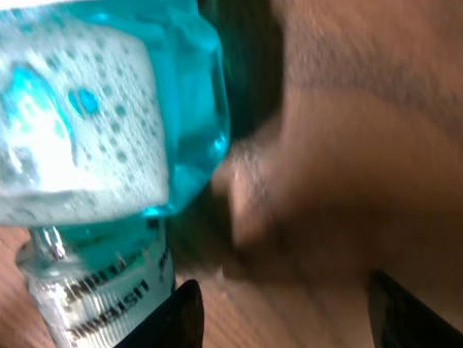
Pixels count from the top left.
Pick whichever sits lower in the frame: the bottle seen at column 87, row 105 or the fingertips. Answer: In the frame, the fingertips appear lower than the bottle seen at column 87, row 105.
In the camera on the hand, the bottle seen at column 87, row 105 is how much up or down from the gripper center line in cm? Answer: A correction of 6.0 centimetres up.
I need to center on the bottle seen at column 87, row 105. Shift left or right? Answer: My answer: left.
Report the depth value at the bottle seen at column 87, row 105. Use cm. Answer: It's 5.1 centimetres away.
